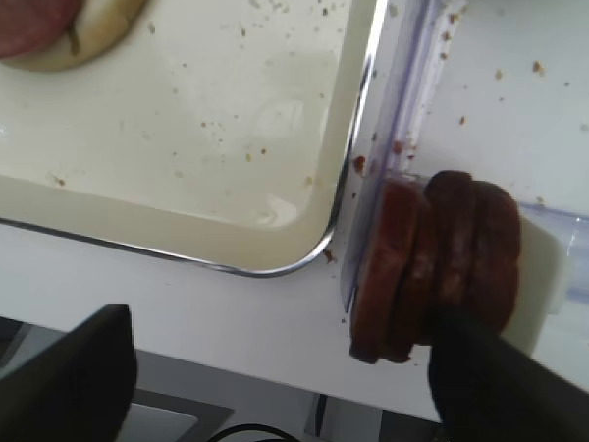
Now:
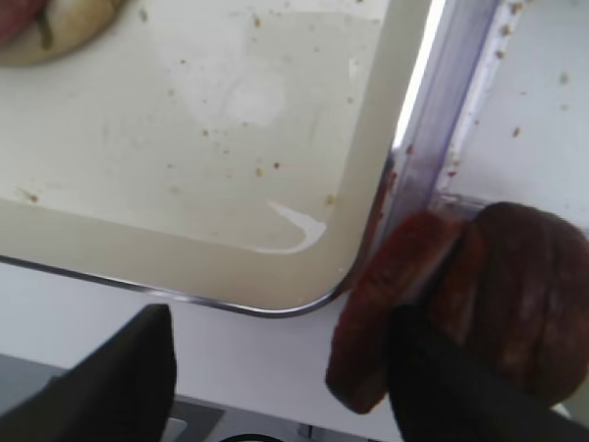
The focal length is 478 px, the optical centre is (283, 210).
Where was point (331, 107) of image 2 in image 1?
[306, 101]
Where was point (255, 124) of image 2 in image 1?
[244, 116]
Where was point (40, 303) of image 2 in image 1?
[62, 276]
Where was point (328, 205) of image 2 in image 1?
[307, 185]
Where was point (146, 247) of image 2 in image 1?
[153, 222]
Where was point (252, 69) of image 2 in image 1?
[241, 70]
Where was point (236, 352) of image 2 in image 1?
[230, 319]
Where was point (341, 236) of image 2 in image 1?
[318, 211]
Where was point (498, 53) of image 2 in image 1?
[442, 55]
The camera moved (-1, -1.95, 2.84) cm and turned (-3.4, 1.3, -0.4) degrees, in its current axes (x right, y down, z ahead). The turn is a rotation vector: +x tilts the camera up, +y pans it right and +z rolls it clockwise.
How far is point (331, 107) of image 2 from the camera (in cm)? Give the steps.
Same point in image 1: (306, 101)
Lens distortion: small
Without the rotation = (306, 101) rotated by (3.4, -1.3, 0.4) degrees = (296, 71)
Disparity in y = 71 - 107 = -36 px
Pixels from centre = 71 - 210 = -139 px
Depth = (focal length × move down - pixels from centre × move ahead) / disparity = (478 × (-1.95) - (-139) × 2.84) / (-36) = (-932.1 - (-394.76)) / (-36) = -537.34 / (-36) = 14.9 cm
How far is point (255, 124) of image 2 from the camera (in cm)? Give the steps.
Same point in image 1: (244, 116)
Lens distortion: small
Without the rotation = (244, 116) rotated by (3.4, -1.3, 0.4) degrees = (233, 86)
Disparity in y = 86 - 124 = -38 px
Pixels from centre = 86 - 210 = -124 px
Depth = (focal length × move down - pixels from centre × move ahead) / disparity = (478 × (-1.95) - (-124) × 2.84) / (-38) = (-932.1 - (-352.16)) / (-38) = -579.94 / (-38) = 15.3 cm
